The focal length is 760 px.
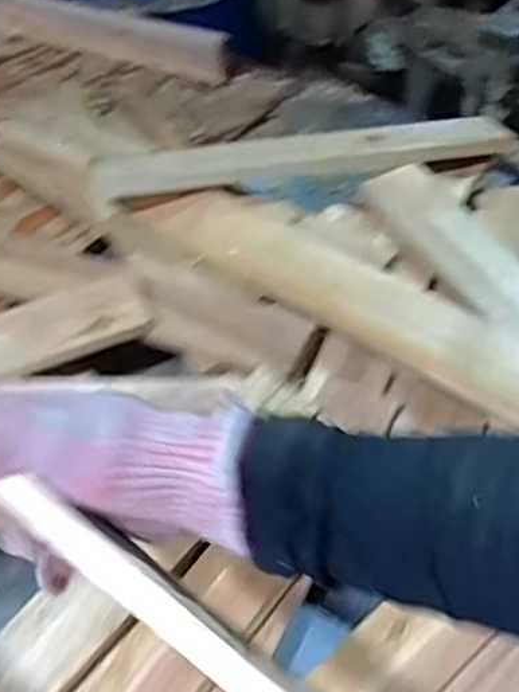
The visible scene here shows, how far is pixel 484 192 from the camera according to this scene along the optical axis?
30.68 inches

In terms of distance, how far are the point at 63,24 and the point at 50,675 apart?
2.982ft

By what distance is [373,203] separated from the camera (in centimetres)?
71.5

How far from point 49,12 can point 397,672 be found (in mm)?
993

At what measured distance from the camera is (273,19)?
141.3cm

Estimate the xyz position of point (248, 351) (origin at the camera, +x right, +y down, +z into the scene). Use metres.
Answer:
(-0.009, 0.004, 0.613)

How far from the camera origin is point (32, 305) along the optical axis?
2.095 feet

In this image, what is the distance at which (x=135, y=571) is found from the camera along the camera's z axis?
30.5 centimetres

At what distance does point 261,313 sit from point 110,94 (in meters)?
0.516

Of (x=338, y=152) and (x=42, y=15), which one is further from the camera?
(x=42, y=15)

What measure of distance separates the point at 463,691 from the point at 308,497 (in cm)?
22.5

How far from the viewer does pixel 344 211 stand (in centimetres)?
71.5

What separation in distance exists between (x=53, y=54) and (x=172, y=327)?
64.9cm

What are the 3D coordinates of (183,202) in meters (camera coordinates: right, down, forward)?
(-0.072, -0.136, 0.712)

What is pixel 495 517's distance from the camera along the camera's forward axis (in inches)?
11.49

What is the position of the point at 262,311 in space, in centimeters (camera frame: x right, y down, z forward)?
(0.3, -2.9, 63.4)

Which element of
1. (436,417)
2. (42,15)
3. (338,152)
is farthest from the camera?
(42,15)

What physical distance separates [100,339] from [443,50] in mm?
540

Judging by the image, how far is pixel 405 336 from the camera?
0.590 m

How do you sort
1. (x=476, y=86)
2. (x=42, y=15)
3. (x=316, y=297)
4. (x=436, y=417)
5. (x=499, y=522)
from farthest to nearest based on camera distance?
(x=42, y=15) > (x=476, y=86) > (x=316, y=297) > (x=436, y=417) > (x=499, y=522)

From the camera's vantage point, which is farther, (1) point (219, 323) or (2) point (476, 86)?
(2) point (476, 86)

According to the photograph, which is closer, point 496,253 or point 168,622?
point 168,622

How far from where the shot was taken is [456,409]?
1.834ft
